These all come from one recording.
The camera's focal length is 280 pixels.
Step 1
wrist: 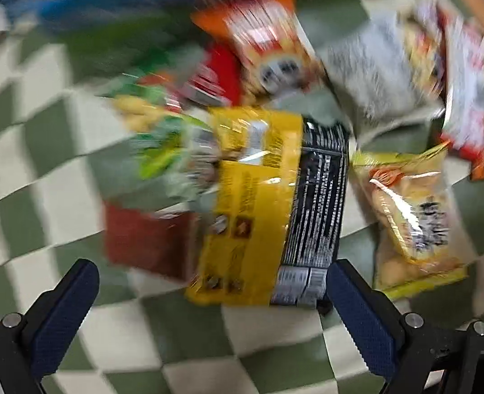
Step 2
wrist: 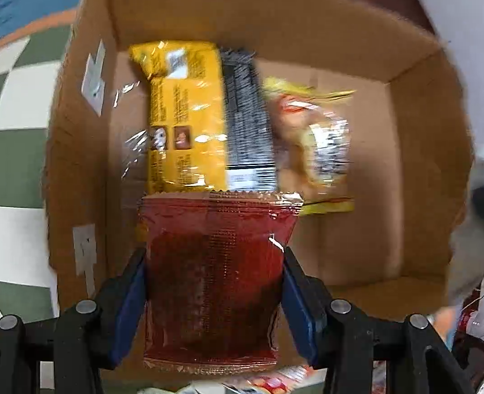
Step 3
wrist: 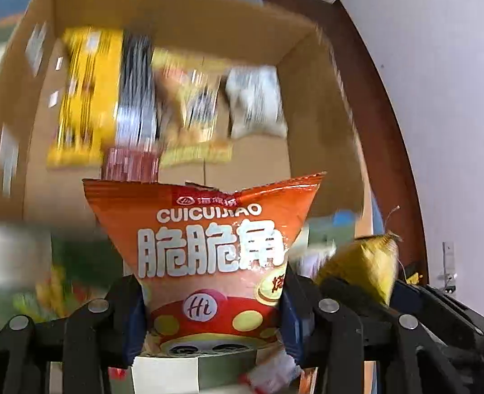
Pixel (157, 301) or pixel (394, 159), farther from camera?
pixel (394, 159)

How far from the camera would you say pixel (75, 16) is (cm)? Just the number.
21.9

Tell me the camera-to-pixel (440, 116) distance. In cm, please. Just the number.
136.2

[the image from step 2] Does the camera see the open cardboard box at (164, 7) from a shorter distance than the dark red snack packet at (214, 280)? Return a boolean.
false

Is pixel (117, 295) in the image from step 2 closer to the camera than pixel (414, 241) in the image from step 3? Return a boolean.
true

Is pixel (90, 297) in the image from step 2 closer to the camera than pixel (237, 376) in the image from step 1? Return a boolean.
true

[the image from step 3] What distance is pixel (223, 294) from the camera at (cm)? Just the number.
8.3

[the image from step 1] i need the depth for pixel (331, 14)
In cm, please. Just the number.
19.5

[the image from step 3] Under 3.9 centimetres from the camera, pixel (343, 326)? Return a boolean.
false

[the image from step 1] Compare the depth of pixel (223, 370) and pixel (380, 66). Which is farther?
pixel (223, 370)

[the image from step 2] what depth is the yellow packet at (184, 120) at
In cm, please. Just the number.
19.3

